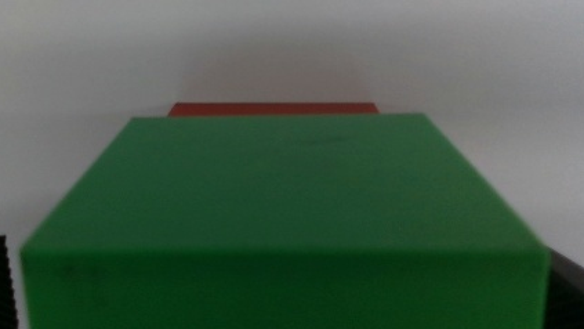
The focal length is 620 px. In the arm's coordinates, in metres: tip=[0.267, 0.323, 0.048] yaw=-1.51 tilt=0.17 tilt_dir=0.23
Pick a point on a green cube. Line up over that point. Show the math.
Green cube: at (258, 239)
Where the gripper would land: (253, 205)
Offset right in the picture ≈ -0.001 m
Offset up in the picture ≈ 0.024 m (as if seen from straight overhead; perspective puts the point's pixel below the landing spot)
Picture right, in the arm's axes = (cos(yaw), sin(yaw)) = (cos(-1.51), sin(-1.51)) = (0.061, -0.998)
Picture up, in the arm's axes = (-sin(yaw), cos(yaw)) = (0.998, 0.061)
Move = offset right × picture right + offset up × picture up = -0.001 × (0.061, -0.998) + 0.024 × (0.998, 0.061) = (0.024, 0.002) m
Target = tip + move = (0.267, 0.323) + (0.024, 0.002) = (0.291, 0.325) m
Length of the move = √(0.024² + 0.002²) = 0.024 m
Lined up to begin with (within 0.02 m)? 0.024 ≥ 0.02, so no
